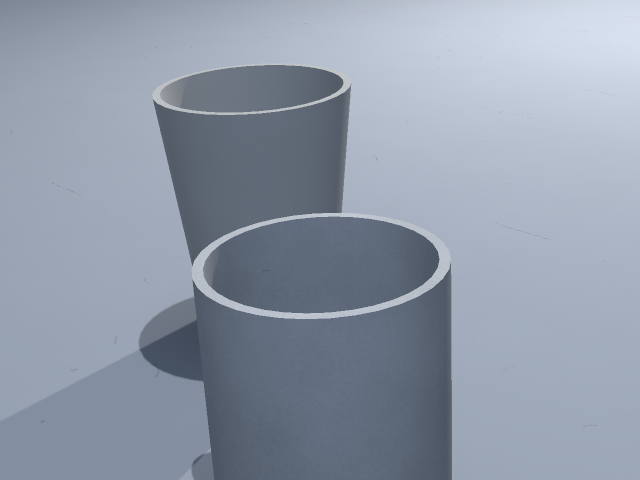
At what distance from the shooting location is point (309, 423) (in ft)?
0.848

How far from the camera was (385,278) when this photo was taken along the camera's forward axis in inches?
12.14

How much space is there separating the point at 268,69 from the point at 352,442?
22.4 cm

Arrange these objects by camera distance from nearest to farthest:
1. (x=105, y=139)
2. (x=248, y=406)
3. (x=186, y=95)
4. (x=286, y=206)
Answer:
(x=248, y=406) < (x=286, y=206) < (x=186, y=95) < (x=105, y=139)

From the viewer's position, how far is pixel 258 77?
1.469ft

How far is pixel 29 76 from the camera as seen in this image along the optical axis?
0.899m

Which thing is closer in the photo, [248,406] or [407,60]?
[248,406]

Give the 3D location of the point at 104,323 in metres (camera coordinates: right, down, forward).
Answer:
(-0.094, 0.036, 0.459)

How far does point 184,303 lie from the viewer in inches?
18.63

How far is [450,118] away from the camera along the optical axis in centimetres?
71.8

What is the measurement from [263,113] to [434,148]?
29.7 cm

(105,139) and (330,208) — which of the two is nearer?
(330,208)

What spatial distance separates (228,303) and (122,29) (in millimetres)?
862

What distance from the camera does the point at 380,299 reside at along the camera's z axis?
1.024 ft

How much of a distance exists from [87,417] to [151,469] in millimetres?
45

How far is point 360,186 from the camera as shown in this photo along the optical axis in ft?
1.977

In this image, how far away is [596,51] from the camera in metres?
0.875

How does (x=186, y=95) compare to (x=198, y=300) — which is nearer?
(x=198, y=300)

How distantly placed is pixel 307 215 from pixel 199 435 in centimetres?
10.7

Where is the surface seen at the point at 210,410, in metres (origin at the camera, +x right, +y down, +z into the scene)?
(-0.029, 0.045, 0.280)

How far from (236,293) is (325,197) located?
11.3cm

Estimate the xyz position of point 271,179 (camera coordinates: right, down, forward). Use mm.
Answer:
(-18, -22, 391)

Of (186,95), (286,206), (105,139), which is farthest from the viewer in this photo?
(105,139)
